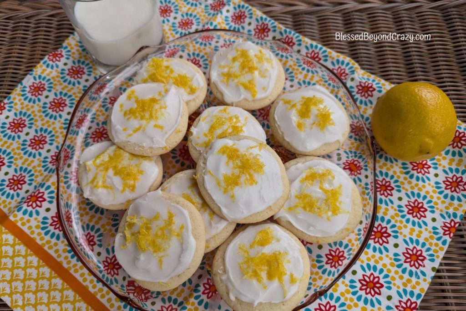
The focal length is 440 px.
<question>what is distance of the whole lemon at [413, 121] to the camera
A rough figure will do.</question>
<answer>34 cm</answer>
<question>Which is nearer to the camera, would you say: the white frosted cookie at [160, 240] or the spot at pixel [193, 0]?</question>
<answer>the white frosted cookie at [160, 240]</answer>
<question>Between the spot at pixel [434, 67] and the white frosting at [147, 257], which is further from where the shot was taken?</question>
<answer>the spot at pixel [434, 67]</answer>
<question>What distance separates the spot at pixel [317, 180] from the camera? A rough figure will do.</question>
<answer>33 cm</answer>
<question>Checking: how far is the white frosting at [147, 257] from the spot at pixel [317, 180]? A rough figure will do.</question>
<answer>14 cm</answer>
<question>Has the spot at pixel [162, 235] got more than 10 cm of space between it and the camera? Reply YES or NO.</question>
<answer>YES</answer>
